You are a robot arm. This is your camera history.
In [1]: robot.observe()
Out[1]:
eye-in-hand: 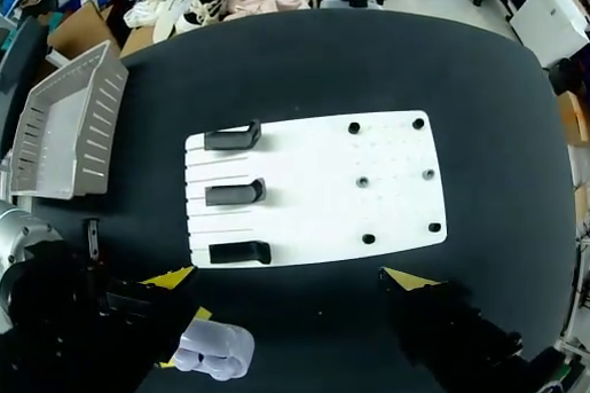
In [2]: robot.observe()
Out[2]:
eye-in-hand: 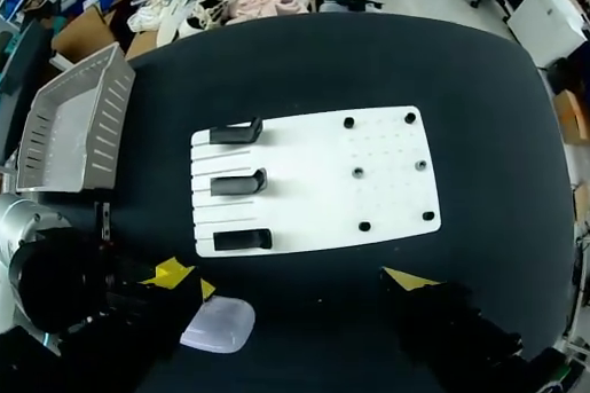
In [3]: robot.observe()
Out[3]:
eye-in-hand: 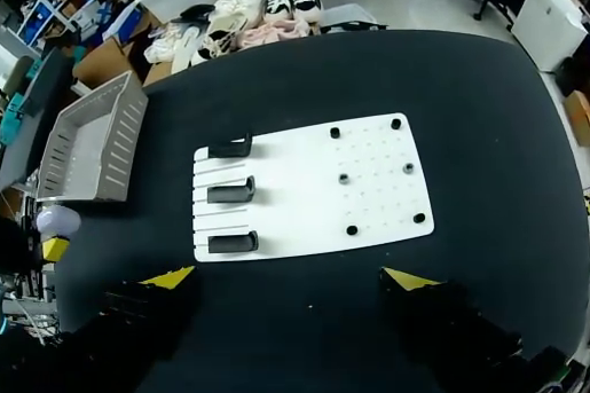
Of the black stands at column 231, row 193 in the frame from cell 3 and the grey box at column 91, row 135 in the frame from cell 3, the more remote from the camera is the grey box.
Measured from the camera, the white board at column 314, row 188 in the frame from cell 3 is 11.2 inches away.
